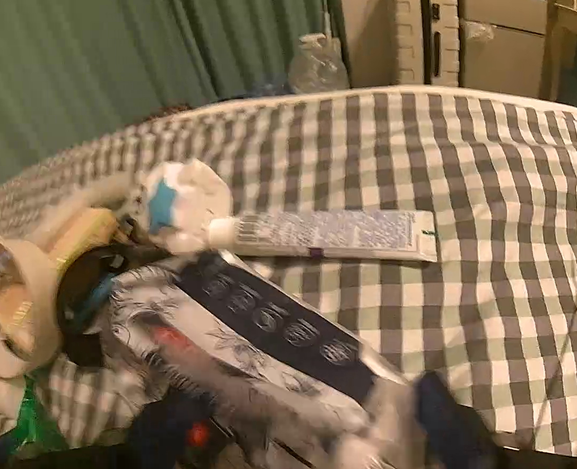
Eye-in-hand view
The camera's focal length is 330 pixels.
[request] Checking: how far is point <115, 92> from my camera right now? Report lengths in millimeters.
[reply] 1185mm
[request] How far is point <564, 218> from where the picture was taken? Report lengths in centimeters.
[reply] 13.1cm
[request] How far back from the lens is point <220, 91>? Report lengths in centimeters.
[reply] 182.4cm
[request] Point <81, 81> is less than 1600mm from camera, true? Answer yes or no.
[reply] yes
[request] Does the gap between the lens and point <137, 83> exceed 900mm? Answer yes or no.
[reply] yes
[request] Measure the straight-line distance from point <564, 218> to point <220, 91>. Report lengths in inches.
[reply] 78.0in
